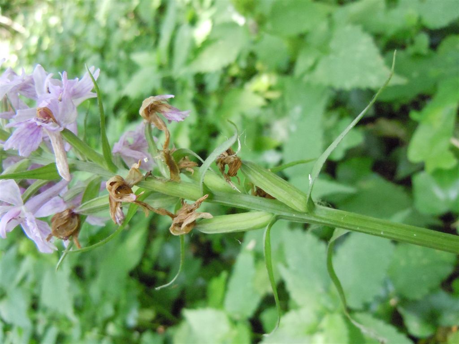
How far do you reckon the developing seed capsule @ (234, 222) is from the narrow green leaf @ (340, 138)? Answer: 2.2 centimetres
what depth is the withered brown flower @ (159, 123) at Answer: 10.1 centimetres
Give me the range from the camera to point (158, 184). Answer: 9.7 centimetres
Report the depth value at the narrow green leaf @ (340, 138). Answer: 9.0 centimetres
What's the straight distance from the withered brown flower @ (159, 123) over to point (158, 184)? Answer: 1.1 centimetres
